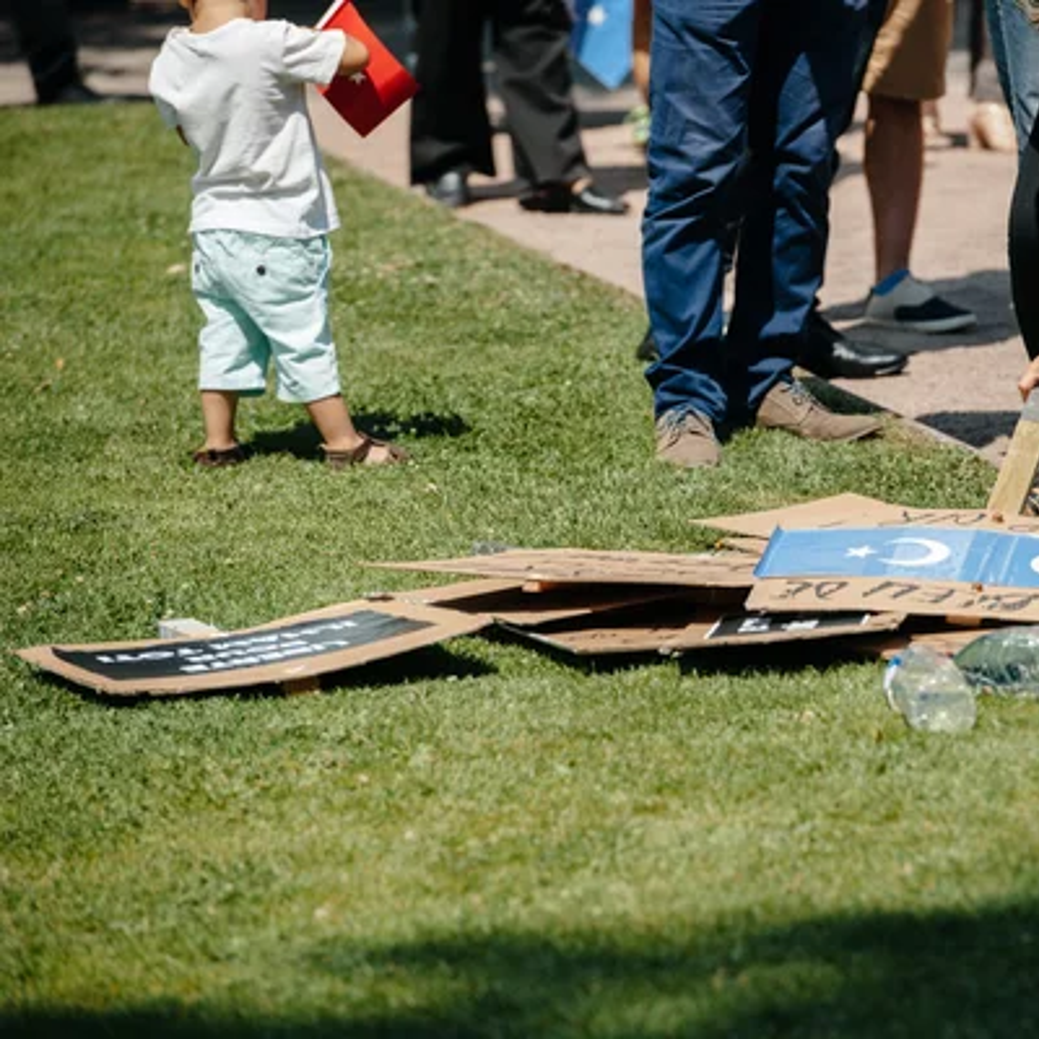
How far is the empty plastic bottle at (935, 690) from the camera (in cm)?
744.1
